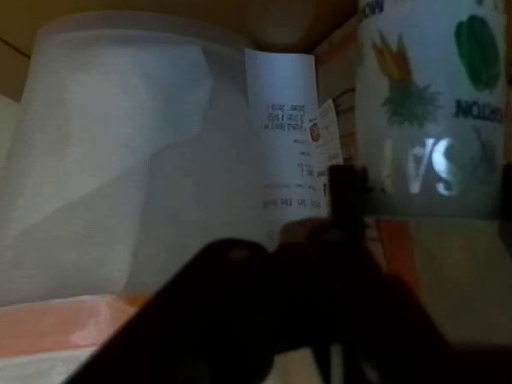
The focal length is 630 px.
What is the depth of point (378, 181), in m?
0.159
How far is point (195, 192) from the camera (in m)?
0.372
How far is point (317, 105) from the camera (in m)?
0.446
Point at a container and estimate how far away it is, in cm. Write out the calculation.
Location: (431, 49)
Endpoints: (357, 45), (506, 45)
Size in pixels = 506 - 357 = 149 px
Real size ≈ 3.9 cm
Depth = focal length × real size / size in pixels = 630 × 3.9 / 149 = 16.5 cm
